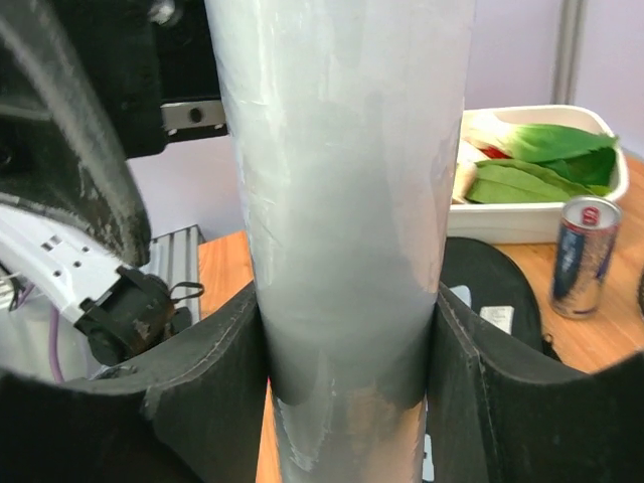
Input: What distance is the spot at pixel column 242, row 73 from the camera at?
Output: 7.9 centimetres
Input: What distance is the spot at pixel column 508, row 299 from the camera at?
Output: 48.2 centimetres
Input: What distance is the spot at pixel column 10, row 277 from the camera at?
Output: 73.0 centimetres
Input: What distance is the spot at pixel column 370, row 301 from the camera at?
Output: 9.5 centimetres
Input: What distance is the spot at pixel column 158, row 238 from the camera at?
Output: 78.2 centimetres
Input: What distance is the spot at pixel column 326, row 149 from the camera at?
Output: 7.8 centimetres
